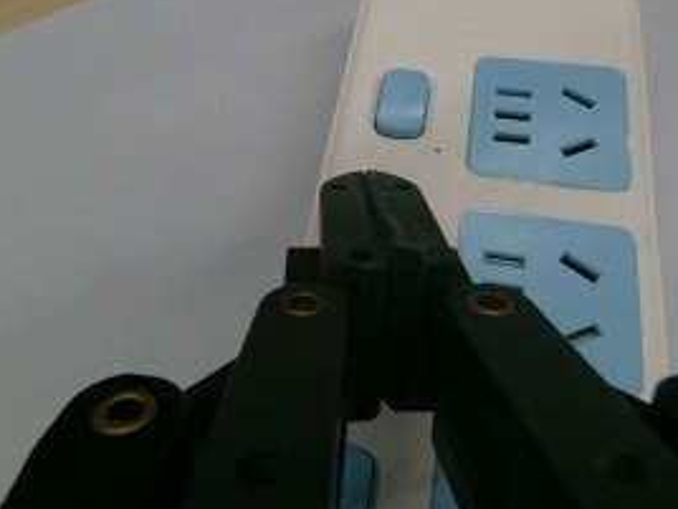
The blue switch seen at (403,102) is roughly 0.011 meters across.
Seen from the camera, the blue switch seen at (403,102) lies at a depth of 0.129 meters.
